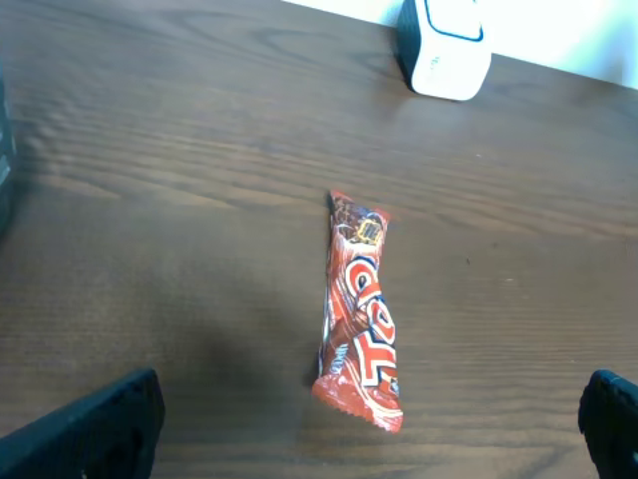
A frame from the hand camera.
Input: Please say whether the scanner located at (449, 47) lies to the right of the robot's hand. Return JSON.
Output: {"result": true}
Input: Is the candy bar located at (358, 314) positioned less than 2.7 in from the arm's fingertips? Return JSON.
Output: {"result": false}
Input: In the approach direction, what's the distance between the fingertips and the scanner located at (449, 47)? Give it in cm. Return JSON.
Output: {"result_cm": 42.9}
